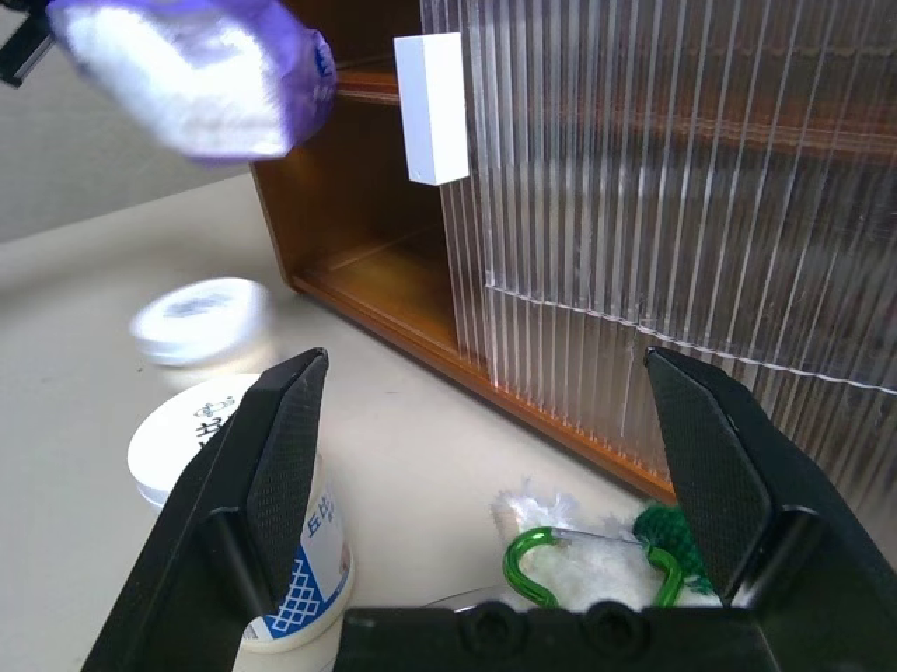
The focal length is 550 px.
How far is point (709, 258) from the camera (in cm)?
17.0
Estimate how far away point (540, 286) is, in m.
0.23
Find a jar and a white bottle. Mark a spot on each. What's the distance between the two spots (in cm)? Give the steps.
Jar: at (182, 426), depth ≈ 17.3 cm
White bottle: at (201, 332), depth ≈ 22.0 cm
Offset across the image ≈ 3.3 cm
Depth offset = 22.0 − 17.3 = 4.7 cm
Distance = √(offset across the image² + depth offset²) = √(3.3² + 4.7²) = 5.7 cm
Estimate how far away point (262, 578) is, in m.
0.07
